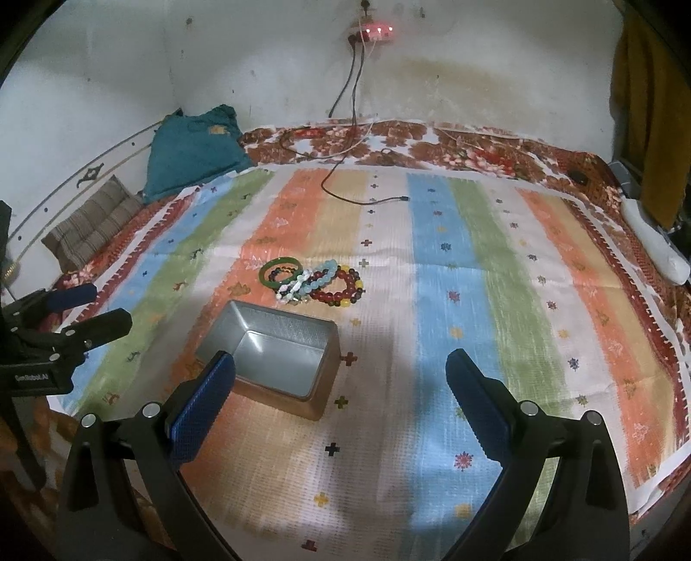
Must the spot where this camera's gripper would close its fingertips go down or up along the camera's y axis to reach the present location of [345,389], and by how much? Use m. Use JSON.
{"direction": "down", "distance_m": 0.085}

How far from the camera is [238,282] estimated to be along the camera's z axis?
417 mm

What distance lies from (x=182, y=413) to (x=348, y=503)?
0.709 feet

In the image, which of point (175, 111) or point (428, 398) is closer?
point (428, 398)

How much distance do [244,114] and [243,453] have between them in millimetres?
1254

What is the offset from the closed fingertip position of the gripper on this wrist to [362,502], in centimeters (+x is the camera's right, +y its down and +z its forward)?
(1.6, 17.3, 5.9)

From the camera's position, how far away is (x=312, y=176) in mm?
684

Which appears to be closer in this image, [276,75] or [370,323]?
[370,323]

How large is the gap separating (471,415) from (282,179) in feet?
2.392

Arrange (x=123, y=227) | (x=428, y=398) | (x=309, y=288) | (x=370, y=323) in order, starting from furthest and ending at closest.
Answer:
(x=123, y=227) → (x=309, y=288) → (x=370, y=323) → (x=428, y=398)

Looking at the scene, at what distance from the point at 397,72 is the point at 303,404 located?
42.17 inches

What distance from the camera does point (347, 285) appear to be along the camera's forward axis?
0.404 meters

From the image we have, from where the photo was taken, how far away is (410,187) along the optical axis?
621 millimetres

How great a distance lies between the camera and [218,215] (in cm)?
58.8

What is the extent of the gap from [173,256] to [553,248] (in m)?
0.821

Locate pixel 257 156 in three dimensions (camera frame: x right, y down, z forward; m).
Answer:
(-0.315, -0.454, 0.844)

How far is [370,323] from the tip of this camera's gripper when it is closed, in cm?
22.5

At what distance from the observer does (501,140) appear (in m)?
0.777

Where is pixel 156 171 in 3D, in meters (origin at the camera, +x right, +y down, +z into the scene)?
(-0.692, -0.411, 0.736)

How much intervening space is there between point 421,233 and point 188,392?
1.546ft

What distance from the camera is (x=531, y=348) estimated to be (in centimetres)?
29.8

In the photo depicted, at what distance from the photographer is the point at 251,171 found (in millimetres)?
730

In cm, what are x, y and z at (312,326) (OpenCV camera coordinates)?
(-3.5, 4.7, 28.7)

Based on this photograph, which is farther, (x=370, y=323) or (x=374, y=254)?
(x=374, y=254)

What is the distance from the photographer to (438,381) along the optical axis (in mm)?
281

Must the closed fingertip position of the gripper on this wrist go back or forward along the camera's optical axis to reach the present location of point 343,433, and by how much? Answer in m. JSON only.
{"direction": "forward", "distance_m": 0.118}

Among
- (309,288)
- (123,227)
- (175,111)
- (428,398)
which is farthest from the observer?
(175,111)
